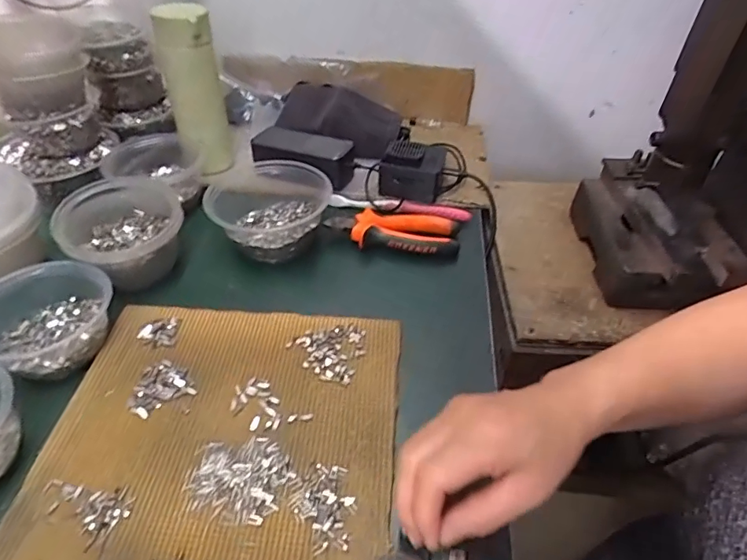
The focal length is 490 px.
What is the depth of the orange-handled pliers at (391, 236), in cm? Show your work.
Edge pixels: (323, 224), (455, 238)
Physical size across the line of sight: about 15.5 cm
Apparent size = sqrt((455 - 323)^2 + (238 - 224)^2) = 133 px
Distance = focal length * physical size / apparent size = 490 * 15.5 / 133 = 57.1 cm
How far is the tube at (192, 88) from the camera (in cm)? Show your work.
Edge pixels: (175, 3), (210, 175)
Physical size across the line of sight: about 22.1 cm
Apparent size = sqrt((210 - 175)^2 + (175 - 3)^2) = 176 px
Distance = focal length * physical size / apparent size = 490 * 22.1 / 176 = 61.5 cm
